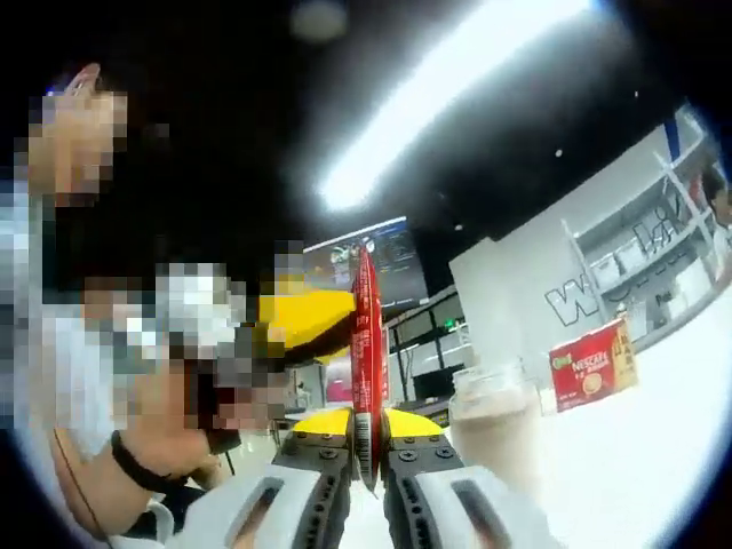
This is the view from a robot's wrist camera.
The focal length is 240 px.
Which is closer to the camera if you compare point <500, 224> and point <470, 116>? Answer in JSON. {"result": "point <470, 116>"}
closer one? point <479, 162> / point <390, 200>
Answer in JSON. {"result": "point <479, 162>"}
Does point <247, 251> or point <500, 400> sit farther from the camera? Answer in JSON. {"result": "point <247, 251>"}
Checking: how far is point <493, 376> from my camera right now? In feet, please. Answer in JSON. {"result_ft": 0.5}
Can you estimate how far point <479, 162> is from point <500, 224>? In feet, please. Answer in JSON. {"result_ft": 3.3}
